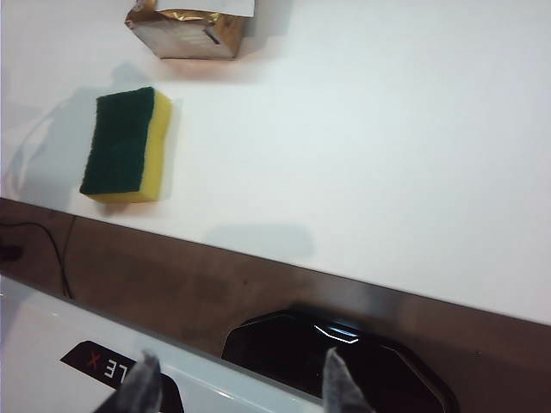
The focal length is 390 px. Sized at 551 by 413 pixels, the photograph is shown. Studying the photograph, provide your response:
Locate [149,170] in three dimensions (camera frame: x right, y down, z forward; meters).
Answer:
(-0.119, -0.031, 0.355)

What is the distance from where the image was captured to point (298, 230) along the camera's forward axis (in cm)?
30.2

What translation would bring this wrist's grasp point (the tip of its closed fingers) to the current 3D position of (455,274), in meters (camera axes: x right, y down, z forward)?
(0.120, 0.007, 0.155)

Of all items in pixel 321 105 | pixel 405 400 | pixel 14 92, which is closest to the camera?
pixel 321 105

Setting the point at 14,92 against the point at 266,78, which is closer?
the point at 266,78

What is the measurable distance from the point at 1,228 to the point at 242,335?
1395mm

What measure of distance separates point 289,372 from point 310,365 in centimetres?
5.1

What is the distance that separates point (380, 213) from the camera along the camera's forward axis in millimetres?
279

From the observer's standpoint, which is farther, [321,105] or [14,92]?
[14,92]

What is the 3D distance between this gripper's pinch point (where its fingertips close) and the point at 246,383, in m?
0.224

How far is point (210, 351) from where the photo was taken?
46.11 inches

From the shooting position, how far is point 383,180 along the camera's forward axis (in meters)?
0.285

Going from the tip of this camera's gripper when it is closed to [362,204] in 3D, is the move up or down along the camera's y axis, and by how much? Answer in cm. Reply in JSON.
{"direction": "up", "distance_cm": 3.8}

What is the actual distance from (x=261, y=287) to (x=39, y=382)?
2.637ft

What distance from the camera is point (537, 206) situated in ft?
0.791

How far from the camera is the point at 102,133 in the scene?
0.382 meters

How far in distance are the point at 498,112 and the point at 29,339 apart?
46.4 centimetres

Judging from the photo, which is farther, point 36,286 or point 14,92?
point 14,92

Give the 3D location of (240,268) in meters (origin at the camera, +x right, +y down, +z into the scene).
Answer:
(-0.122, 0.196, 1.201)

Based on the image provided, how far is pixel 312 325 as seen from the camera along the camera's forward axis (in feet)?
3.262

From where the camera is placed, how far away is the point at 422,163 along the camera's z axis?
27.6cm

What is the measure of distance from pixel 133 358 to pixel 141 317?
1.056 metres

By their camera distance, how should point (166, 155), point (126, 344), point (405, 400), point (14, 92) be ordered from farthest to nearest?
point (405, 400)
point (14, 92)
point (166, 155)
point (126, 344)

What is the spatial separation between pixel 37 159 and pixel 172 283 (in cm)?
89.1

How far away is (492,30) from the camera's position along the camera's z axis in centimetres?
27.8

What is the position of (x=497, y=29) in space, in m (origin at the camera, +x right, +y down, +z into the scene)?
(0.153, -0.124, 0.277)

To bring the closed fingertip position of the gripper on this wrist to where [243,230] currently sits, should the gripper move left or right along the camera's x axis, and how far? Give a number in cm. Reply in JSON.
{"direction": "left", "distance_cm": 2.2}
